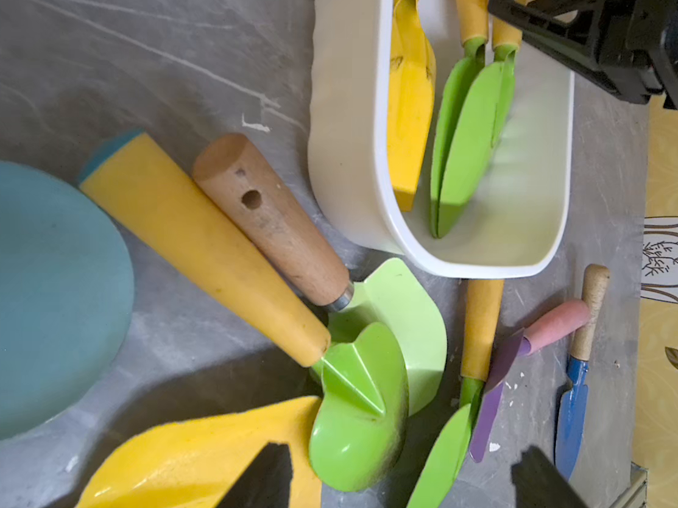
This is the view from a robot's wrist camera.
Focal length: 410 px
If the purple shovel at <568, 315> were picked up and set down right beside the yellow shovel at <165, 478>, would it have moved mostly toward the camera or away from the camera?
toward the camera
To push the yellow shovel at <165, 478> toward the green blade at <470, 64>, should I put my hand on the left or right side of the yellow shovel at <165, 478>, as seen from the camera?
left
From the camera's view, to catch the green blade at <470, 64> before it topples sideways into the yellow shovel at <165, 478>, put the support on its right or left side?
left
If the photo were a map with north at the top, would the green blade at <470, 64> be north of the yellow shovel at <165, 478>?
yes
Should the camera swing left or right to bring the purple shovel at <568, 315> toward the centre of the view?
right
Measuring the purple shovel at <568, 315>'s sideways offset from the gripper along the camera's left-to-right axis, is it positive or negative?
positive
